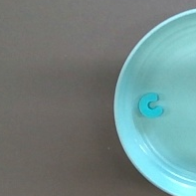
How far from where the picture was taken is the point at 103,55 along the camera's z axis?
0.392m

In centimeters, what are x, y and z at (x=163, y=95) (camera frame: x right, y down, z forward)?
(6.5, -0.3, 38.4)

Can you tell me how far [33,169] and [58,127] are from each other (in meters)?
0.057

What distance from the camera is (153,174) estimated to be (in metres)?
0.390

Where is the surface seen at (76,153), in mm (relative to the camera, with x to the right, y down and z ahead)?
(-23, 60, 422)

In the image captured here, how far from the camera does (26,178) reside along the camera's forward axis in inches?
17.37

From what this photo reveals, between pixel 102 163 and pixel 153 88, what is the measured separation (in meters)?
0.102

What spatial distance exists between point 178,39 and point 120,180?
0.163 meters

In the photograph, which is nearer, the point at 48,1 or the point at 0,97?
the point at 48,1

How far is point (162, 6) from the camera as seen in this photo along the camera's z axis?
1.214 ft

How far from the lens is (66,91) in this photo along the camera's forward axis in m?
0.409

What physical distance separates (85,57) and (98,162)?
11.2 cm

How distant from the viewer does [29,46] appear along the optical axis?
40.6 cm

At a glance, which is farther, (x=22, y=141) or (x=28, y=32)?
(x=22, y=141)

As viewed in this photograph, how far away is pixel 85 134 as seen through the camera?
41.5 cm

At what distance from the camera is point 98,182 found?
16.73 inches

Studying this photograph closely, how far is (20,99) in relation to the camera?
0.421 metres

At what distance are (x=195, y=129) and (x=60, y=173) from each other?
155 millimetres

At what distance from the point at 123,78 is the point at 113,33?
47 millimetres

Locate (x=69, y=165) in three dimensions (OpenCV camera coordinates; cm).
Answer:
(-3.1, 7.3, 42.8)
